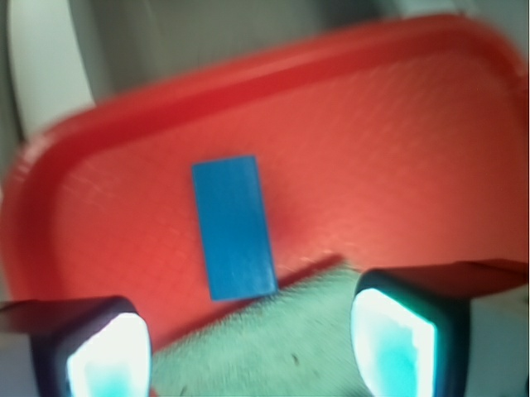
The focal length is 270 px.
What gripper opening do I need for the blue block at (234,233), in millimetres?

29 mm

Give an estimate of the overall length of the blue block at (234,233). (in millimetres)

63 mm

